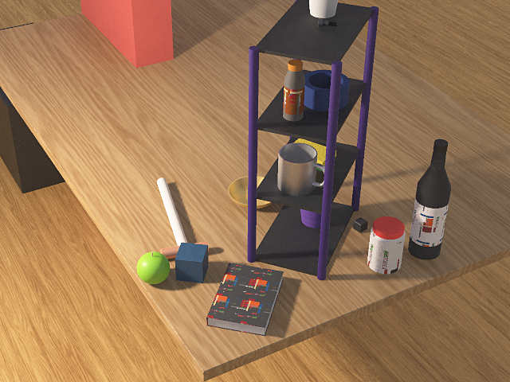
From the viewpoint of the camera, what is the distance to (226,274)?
6.319ft

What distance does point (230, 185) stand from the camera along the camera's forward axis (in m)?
2.205

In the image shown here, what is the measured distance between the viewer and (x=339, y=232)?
208.7cm

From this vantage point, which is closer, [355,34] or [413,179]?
[355,34]

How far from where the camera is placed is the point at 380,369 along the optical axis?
2761mm

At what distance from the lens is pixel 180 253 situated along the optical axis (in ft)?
6.325

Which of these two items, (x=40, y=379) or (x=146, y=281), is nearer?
(x=146, y=281)

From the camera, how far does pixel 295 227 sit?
2.103 metres

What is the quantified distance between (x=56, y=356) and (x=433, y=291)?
4.347ft

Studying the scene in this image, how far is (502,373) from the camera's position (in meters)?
2.753

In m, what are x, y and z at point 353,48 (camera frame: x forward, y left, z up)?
(2.953, -0.339, 0.492)

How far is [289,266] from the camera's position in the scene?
1.981 meters

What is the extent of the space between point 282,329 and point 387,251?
306 millimetres

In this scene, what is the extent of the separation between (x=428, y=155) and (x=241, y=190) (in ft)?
1.813

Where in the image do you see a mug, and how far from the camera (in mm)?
[298, 173], 1867 mm

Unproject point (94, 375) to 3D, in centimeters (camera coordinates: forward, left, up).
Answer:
(272.7, 51.1, -58.7)

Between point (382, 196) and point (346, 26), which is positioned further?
point (382, 196)

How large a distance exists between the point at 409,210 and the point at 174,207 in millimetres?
593
